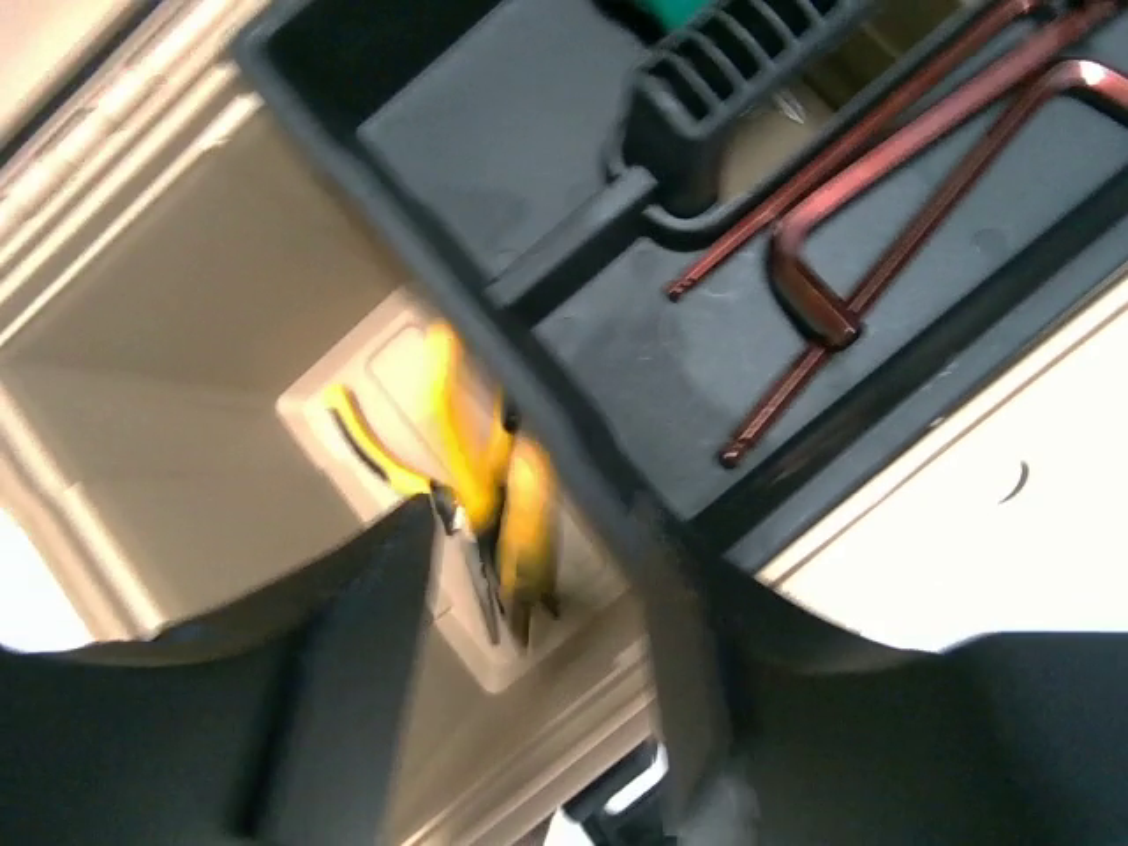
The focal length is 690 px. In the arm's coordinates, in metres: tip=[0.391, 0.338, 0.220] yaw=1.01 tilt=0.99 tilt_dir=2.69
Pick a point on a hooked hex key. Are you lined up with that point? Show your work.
Hooked hex key: pixel (778, 201)
Going straight down, the gripper lands at: (582, 507)
Gap right in the image ≈ 0.060 m
Gap up in the image ≈ 0.092 m
Image right, in the arm's axes = (cos(yaw), sin(yaw)) = (cos(1.01), sin(1.01)) = (0.532, 0.847)
Image up, in the arm's axes = (-sin(yaw), cos(yaw)) = (-0.847, 0.532)
Move = gap right × image right + gap up × image up = 0.060 × (0.532, 0.847) + 0.092 × (-0.847, 0.532) = (-0.046, 0.100) m
Target = tip + move = (0.391, 0.338) + (-0.046, 0.100) = (0.345, 0.438) m
Distance to move = √((-0.046)² + 0.100²) = 0.110 m
Lined up (within 0.02 m)? 0.110 ≥ 0.02, so no
